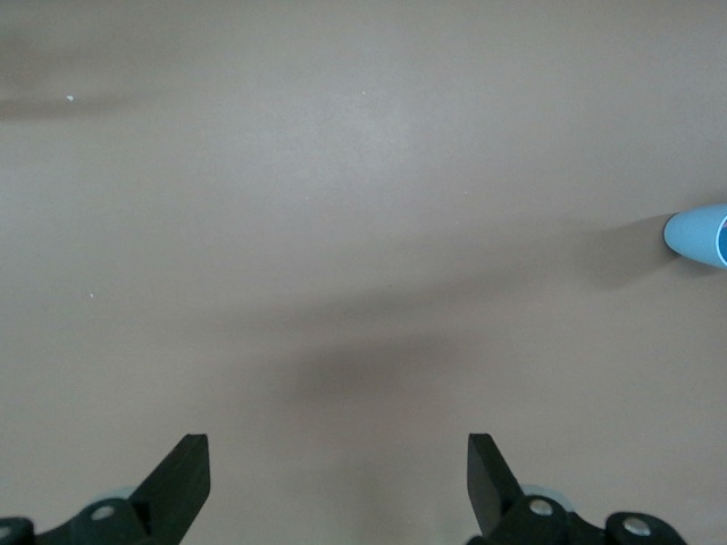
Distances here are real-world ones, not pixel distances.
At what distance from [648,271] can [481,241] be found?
9.05 inches

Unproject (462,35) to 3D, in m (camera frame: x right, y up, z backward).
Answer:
(0.115, 0.290, -0.524)

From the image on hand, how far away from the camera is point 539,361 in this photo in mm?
601

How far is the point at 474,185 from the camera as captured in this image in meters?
0.564

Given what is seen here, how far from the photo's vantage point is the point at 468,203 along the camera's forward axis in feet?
1.865

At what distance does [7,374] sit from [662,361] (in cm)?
89.9

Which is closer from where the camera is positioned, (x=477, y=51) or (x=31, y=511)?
(x=477, y=51)

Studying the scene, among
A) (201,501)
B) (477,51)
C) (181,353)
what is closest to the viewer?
(201,501)

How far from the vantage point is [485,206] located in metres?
0.569

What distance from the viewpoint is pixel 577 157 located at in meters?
0.553

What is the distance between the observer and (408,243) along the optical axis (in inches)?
22.60

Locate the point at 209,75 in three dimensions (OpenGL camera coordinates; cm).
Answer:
(-19.0, 24.4, -52.9)

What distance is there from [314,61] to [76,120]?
0.301 m

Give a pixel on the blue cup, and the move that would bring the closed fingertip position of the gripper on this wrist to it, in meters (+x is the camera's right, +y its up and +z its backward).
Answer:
(699, 235), offset (0.402, 0.112, -0.350)

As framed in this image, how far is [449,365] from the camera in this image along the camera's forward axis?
0.599 metres

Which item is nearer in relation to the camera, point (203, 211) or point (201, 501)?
point (201, 501)

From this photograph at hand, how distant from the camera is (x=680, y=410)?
2.024 ft

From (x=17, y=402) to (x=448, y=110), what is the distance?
2.286ft
